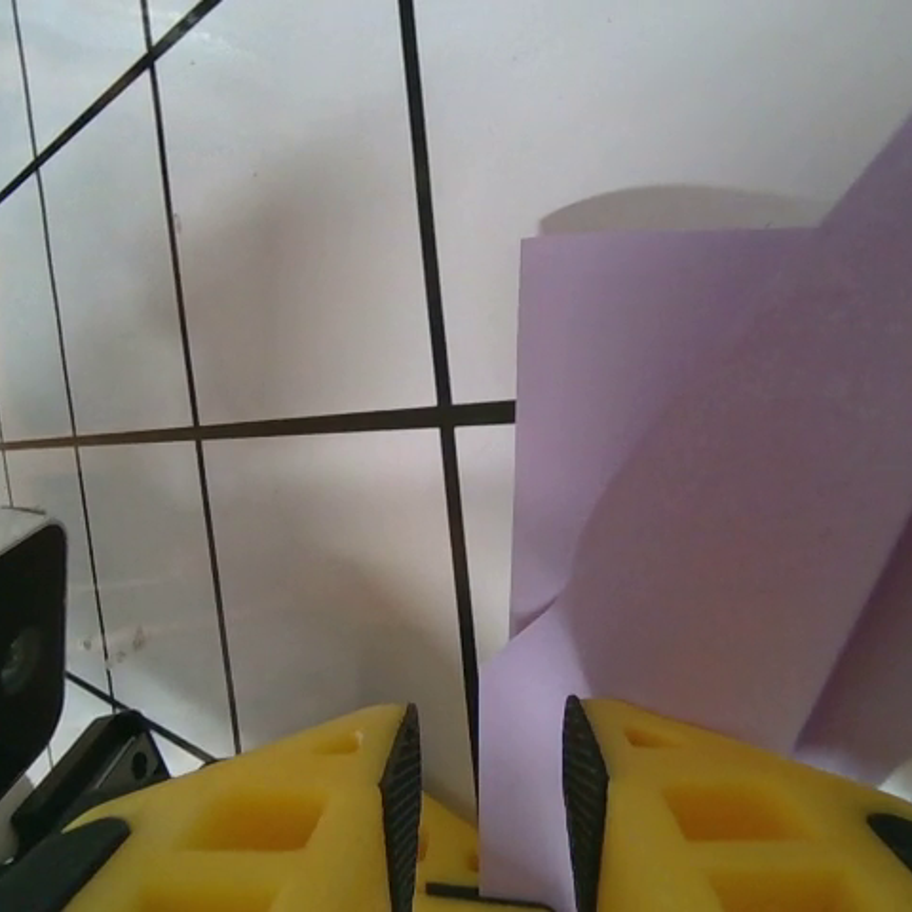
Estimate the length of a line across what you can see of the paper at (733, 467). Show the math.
Physical size ≈ 6.0 cm
Endpoints: (521, 361), (891, 546)
Size in the image = √((891 - 521)² + (546 - 361)²) = 414 px
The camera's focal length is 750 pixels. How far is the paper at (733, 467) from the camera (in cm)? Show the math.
Distance from the camera = focal length × physical size / size in the image = 750 × 6.0 / 414 = 10.9 cm
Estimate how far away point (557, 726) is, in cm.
12.5
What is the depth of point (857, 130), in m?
0.08
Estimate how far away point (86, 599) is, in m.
0.29
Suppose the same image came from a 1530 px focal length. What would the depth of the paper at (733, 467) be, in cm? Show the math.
Distance from the camera = focal length × physical size / size in the image = 1530 × 6.0 / 414 = 22.2 cm
